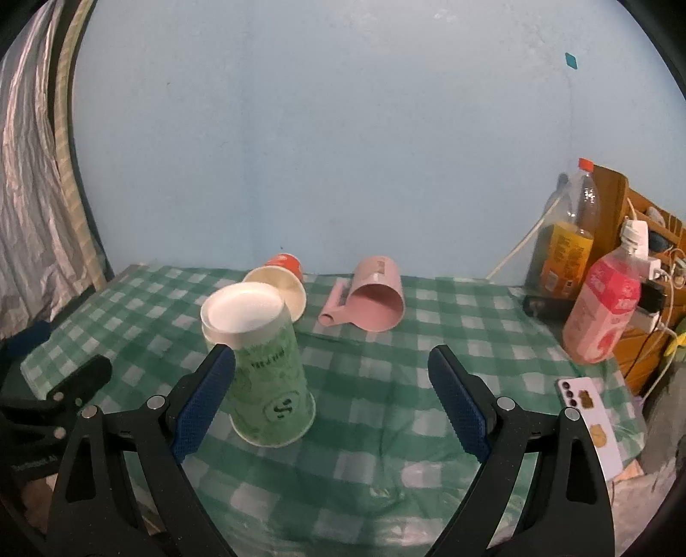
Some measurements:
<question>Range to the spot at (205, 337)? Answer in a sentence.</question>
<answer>It's roughly 15.6 cm from the lens.</answer>
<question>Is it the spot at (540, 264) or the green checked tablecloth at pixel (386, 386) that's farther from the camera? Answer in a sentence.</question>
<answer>The farther one is the spot at (540, 264).</answer>
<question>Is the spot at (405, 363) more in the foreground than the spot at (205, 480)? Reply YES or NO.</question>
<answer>NO</answer>
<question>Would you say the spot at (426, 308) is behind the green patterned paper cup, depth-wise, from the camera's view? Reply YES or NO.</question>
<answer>YES</answer>
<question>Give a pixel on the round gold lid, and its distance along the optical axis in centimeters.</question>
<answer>I can't find the round gold lid in this picture.</answer>
